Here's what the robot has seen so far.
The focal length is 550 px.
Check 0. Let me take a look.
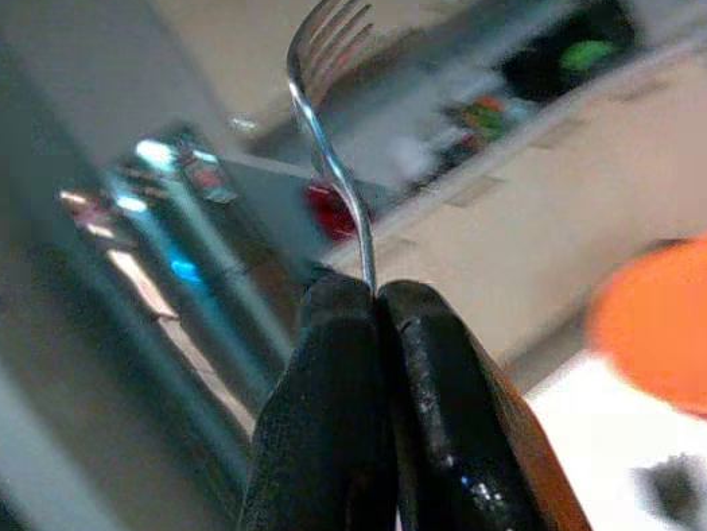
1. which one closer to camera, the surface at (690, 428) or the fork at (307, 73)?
The fork at (307, 73).
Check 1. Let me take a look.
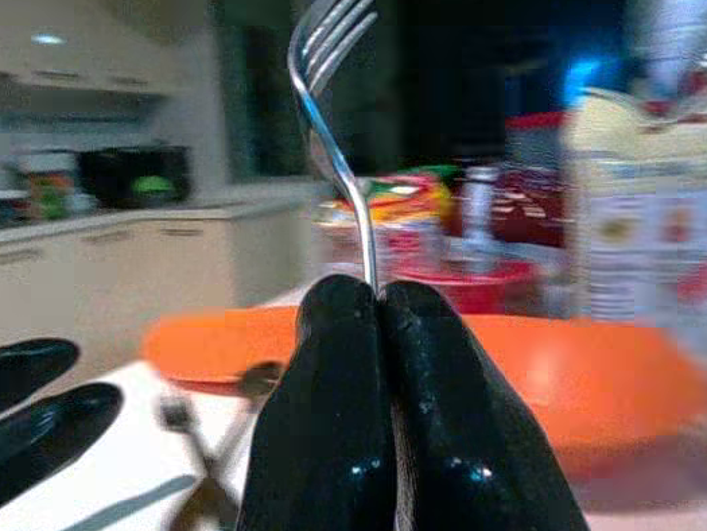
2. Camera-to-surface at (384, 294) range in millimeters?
95 mm.
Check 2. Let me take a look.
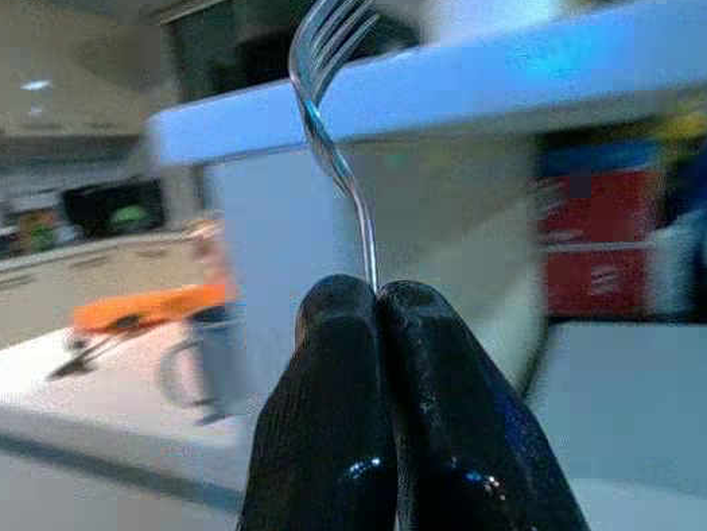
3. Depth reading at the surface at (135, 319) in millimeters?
824 mm.
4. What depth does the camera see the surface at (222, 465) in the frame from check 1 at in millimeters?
341 mm.
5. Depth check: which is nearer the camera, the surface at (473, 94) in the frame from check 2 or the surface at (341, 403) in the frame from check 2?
The surface at (341, 403) in the frame from check 2.
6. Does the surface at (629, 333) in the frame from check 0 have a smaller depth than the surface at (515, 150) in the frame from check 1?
Yes.
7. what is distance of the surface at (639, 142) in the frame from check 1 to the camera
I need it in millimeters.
420 mm.
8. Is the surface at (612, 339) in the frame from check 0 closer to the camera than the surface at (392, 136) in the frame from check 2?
No.
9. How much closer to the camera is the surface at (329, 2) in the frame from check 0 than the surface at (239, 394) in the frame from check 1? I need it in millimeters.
286 mm.
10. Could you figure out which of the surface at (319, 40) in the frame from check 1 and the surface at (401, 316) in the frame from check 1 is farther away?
The surface at (319, 40) in the frame from check 1.
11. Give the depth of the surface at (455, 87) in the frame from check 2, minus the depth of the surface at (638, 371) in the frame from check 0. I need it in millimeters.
-91 mm.
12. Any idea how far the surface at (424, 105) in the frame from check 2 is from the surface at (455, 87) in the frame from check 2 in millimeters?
16 mm.
